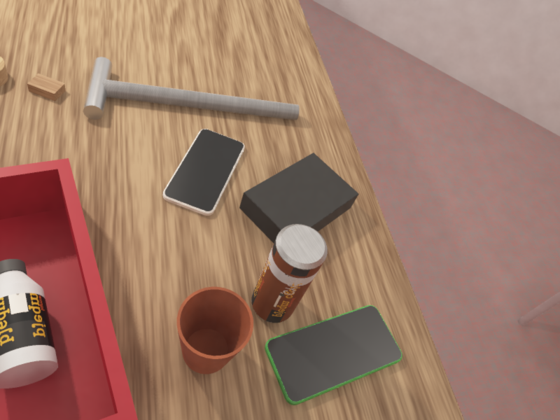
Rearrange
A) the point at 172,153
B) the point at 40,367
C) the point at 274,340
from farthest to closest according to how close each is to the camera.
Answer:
the point at 172,153, the point at 274,340, the point at 40,367

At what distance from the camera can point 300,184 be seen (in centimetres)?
64.8

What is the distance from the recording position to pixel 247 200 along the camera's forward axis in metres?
0.618

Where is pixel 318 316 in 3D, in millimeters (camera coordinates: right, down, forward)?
(46, 129, 573)

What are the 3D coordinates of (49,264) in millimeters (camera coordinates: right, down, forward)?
(-258, 61, 527)

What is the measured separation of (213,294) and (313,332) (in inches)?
5.44

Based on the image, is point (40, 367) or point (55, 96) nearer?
point (40, 367)

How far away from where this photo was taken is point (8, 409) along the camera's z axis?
0.434 m

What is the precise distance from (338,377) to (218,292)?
16.9cm

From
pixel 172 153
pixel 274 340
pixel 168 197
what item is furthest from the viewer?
pixel 172 153

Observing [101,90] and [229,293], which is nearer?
[229,293]

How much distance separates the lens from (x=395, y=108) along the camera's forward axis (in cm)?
231.9

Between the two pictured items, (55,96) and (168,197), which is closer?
(168,197)

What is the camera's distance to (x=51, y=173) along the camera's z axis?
1.709 feet

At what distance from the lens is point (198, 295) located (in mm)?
472

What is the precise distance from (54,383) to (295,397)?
0.240 m

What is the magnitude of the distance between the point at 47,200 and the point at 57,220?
0.027 meters

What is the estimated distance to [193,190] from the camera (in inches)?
24.89

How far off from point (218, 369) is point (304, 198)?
25.0 cm

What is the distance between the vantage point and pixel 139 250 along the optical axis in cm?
56.8

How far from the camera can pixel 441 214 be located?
1.948 m

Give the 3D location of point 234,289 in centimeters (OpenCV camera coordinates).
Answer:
(-5.4, 9.6, 56.8)

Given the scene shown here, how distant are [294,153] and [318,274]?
213 mm
